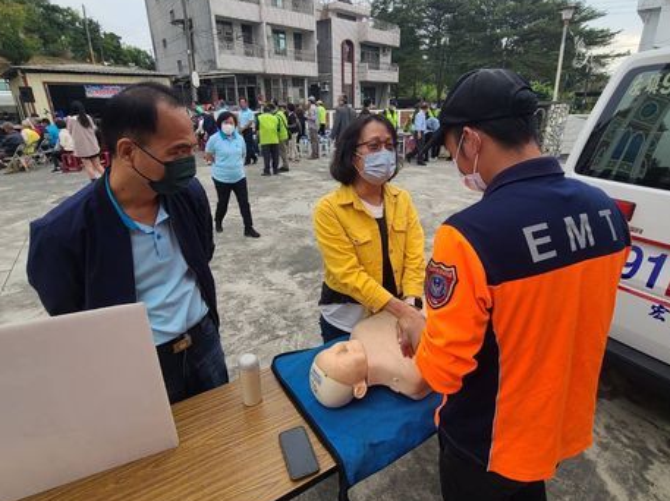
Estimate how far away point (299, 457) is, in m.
1.254
